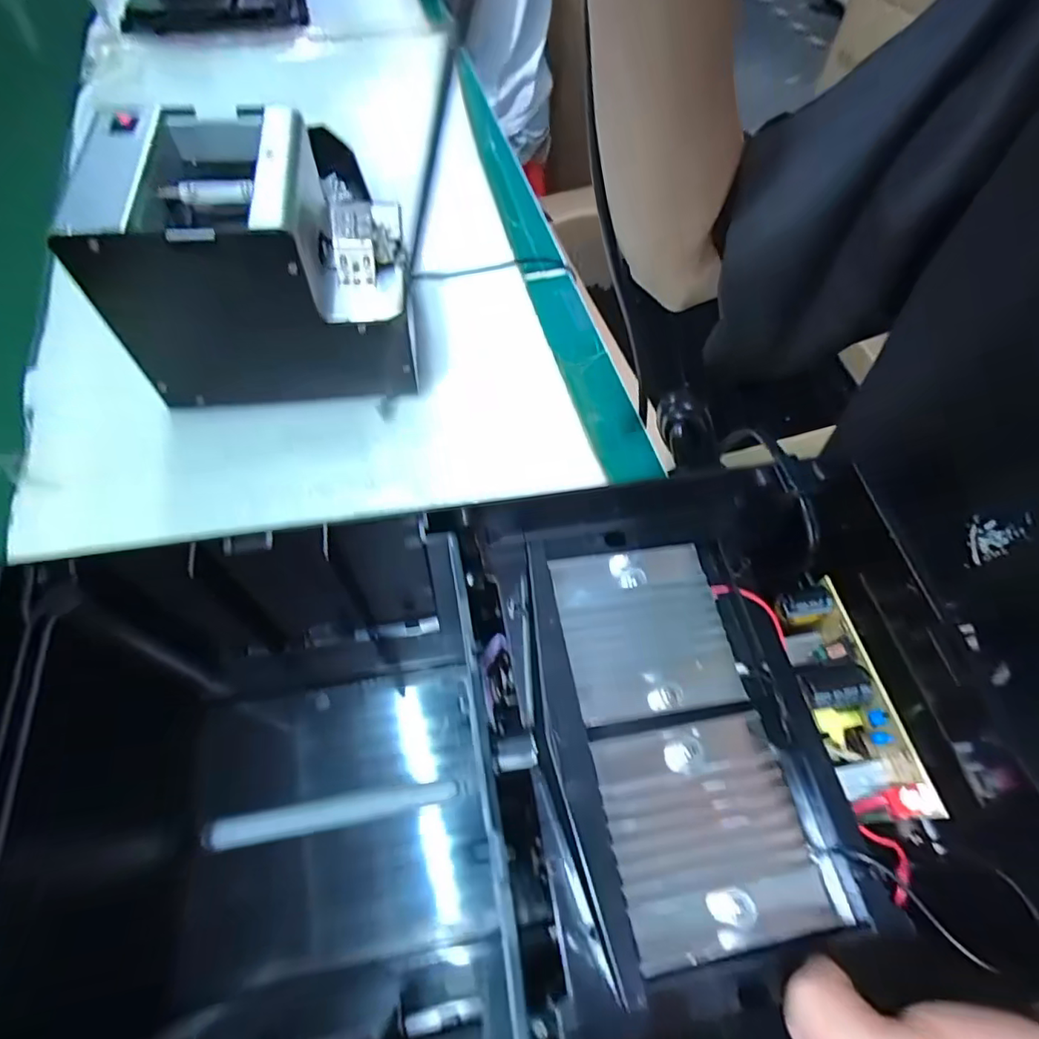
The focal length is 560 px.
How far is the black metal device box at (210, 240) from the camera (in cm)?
38.8
